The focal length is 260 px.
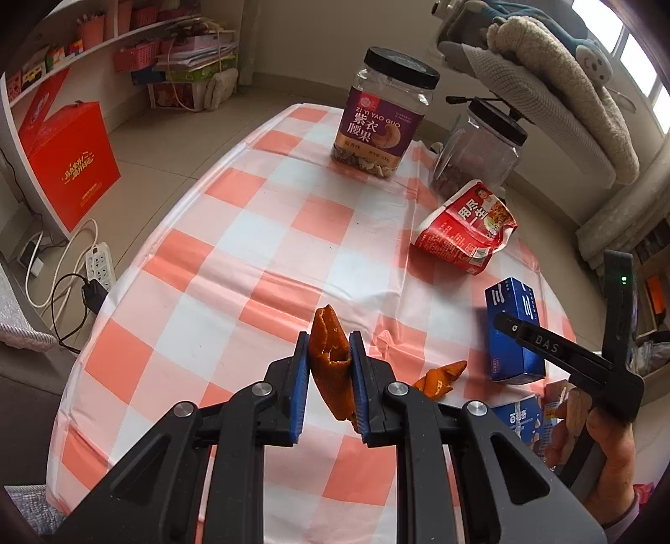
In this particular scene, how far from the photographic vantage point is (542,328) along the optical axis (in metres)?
0.140

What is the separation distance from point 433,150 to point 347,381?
1016 mm

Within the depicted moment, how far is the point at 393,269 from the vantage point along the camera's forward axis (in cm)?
25.9

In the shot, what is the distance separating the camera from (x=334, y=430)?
0.569ft

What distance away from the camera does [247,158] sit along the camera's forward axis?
305mm

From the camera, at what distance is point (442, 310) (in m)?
0.251

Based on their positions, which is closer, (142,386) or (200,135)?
(142,386)

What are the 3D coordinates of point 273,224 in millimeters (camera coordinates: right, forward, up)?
(-58, 258, 54)

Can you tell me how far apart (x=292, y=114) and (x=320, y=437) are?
0.469 m

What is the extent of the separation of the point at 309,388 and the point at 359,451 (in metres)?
0.066

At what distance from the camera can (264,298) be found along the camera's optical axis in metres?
0.216

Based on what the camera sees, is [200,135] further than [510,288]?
Yes

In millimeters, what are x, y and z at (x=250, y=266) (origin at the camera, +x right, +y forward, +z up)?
(-73, 229, 10)

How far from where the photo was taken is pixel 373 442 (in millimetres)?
64

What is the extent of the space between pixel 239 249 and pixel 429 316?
19.7 cm

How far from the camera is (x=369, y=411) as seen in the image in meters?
0.070

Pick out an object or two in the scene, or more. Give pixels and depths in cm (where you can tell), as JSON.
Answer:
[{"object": "clear jar", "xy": [482, 147]}, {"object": "checked tablecloth", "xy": [235, 268], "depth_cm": 22.4}, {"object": "power strip", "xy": [101, 264]}, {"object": "labelled nut jar", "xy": [383, 117], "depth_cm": 25.7}, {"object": "red gift box", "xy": [67, 163]}]

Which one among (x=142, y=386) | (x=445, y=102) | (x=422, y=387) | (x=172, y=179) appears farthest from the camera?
(x=445, y=102)
